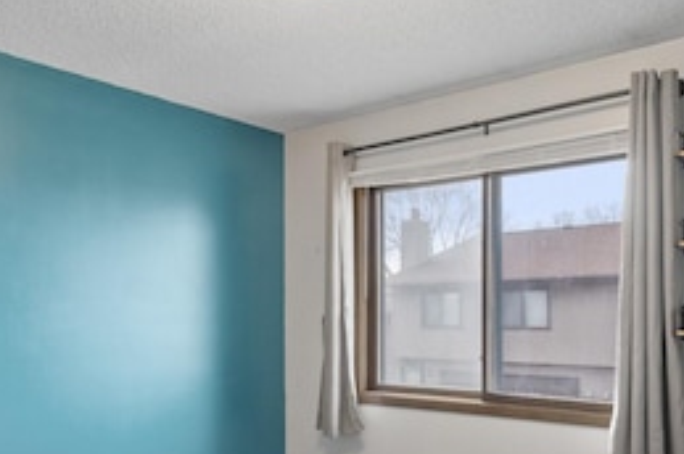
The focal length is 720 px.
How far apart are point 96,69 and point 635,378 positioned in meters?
2.69

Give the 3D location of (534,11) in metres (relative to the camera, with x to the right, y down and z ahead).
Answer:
(0.72, -0.77, 2.79)

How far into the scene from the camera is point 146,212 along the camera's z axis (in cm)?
366

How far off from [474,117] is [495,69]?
0.96 ft

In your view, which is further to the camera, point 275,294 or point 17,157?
point 275,294

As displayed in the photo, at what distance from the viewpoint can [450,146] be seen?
3.69 metres

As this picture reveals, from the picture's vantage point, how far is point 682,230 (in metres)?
2.85

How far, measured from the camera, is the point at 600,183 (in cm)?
330

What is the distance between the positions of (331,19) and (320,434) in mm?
2312

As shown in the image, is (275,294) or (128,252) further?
(275,294)

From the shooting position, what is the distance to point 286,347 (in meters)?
4.33

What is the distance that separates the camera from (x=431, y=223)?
395cm

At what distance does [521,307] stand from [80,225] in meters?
2.14

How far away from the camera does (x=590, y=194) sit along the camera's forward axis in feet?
11.0

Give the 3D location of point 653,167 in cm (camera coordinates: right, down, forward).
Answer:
(124, -22, 288)

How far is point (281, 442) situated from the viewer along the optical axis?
4216mm

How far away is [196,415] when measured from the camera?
3.75 meters

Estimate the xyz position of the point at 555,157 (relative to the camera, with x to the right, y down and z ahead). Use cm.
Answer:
(97, -29, 330)

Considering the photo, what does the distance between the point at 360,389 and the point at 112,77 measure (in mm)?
2029

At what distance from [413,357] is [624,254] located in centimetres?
139
